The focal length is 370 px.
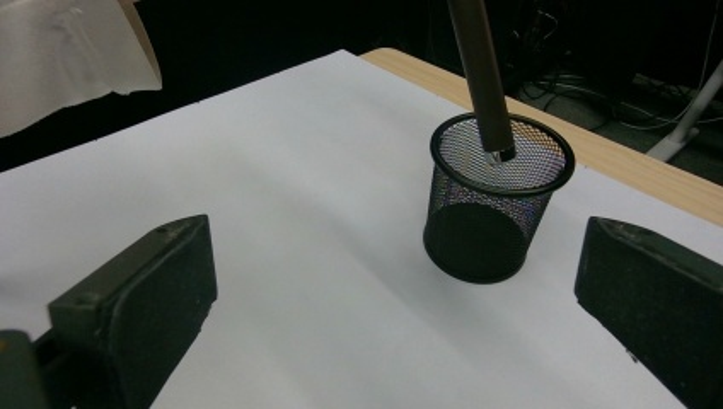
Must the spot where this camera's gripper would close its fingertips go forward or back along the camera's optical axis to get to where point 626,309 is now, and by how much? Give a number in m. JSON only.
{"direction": "back", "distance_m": 0.038}

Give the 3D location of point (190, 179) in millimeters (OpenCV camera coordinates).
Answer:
(-175, -25, 380)

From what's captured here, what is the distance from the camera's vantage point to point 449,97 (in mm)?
515

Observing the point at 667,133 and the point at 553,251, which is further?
the point at 667,133

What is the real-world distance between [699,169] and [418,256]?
61.05 inches

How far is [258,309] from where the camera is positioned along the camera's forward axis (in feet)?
0.89

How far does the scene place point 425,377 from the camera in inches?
9.22

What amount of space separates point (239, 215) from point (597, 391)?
30.1cm

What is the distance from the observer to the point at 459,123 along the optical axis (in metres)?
0.27

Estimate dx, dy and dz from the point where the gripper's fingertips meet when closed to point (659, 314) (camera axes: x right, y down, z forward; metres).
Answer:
(0.046, 0.014, -0.045)

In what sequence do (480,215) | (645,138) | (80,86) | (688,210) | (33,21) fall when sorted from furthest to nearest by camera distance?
(645,138), (688,210), (480,215), (80,86), (33,21)

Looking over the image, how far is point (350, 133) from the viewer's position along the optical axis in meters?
0.43

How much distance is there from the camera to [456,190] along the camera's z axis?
0.23m

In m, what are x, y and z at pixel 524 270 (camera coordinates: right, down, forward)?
(0.128, 0.052, 0.289)

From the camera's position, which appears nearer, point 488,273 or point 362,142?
point 488,273

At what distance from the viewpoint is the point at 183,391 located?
233 millimetres

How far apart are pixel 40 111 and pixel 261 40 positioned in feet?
2.70

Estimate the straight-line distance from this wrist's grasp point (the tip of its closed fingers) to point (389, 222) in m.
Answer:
0.22

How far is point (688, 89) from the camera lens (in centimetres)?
152.1

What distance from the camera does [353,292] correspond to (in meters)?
0.28

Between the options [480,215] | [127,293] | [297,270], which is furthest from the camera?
[297,270]

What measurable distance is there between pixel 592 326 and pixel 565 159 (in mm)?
119

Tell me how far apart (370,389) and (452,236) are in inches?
4.52

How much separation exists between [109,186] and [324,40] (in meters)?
0.82

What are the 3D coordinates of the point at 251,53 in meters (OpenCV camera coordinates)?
(-0.255, -0.351, 0.863)

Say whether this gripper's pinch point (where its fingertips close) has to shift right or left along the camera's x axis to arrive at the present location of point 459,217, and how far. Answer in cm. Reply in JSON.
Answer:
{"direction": "right", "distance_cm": 5.7}

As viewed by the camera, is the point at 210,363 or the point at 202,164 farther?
the point at 202,164
